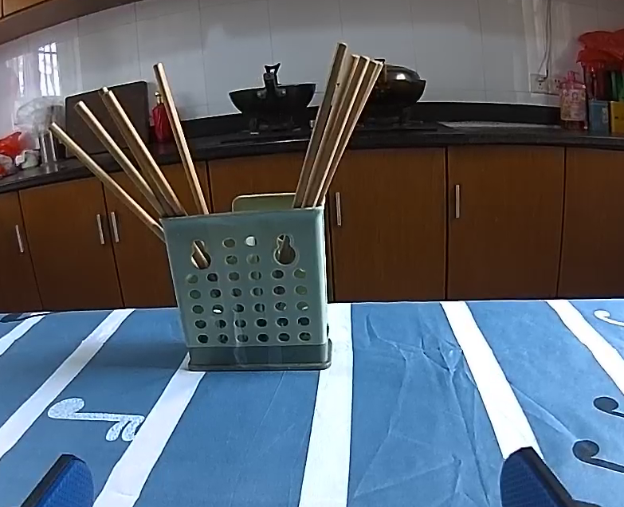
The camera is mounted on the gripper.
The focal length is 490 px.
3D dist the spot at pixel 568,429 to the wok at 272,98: 147 centimetres
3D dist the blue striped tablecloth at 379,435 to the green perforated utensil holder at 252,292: 15 centimetres
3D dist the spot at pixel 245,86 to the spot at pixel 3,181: 106 centimetres
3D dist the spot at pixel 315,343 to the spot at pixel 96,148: 192 centimetres
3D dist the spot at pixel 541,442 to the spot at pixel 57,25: 245 centimetres
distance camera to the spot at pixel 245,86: 196 centimetres
